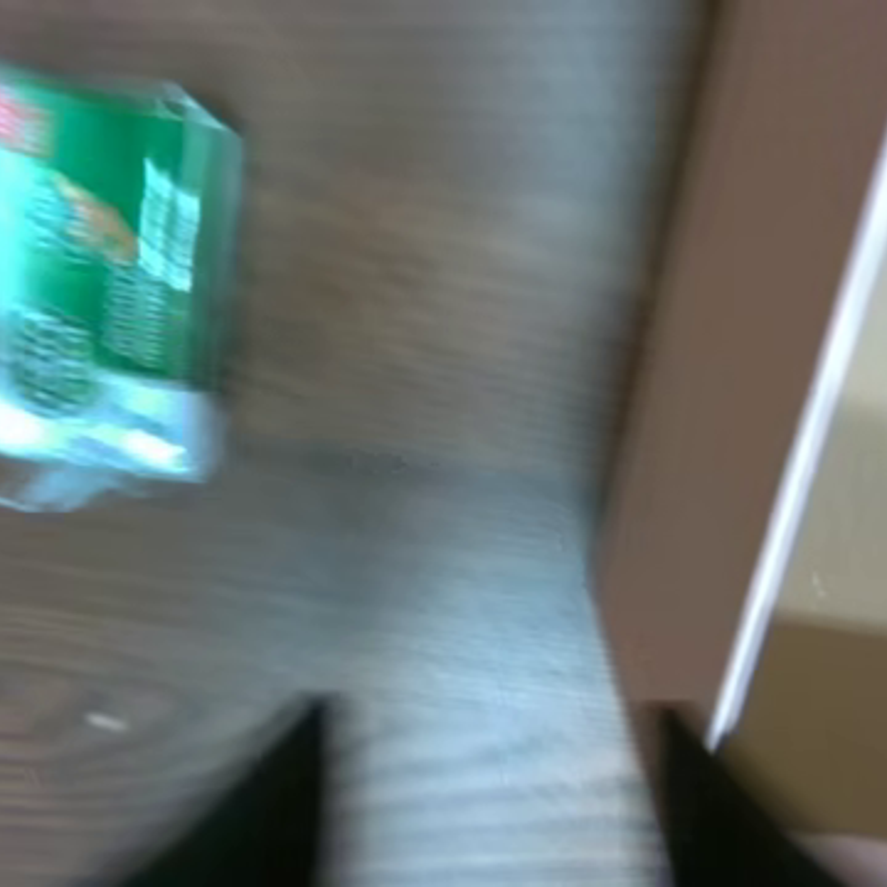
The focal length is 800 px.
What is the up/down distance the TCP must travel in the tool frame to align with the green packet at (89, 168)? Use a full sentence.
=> For the arm to point straight at the green packet at (89, 168), its up/down shift in the gripper's own frame is 5.1 cm up.
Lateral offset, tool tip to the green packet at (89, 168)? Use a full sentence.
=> Compared with the fingertips, the green packet at (89, 168) sits off to the side by 8.7 cm to the left.
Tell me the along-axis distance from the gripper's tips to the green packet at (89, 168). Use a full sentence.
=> In the pointing direction, the distance still to close between the jaws and the green packet at (89, 168) is 10.7 cm.
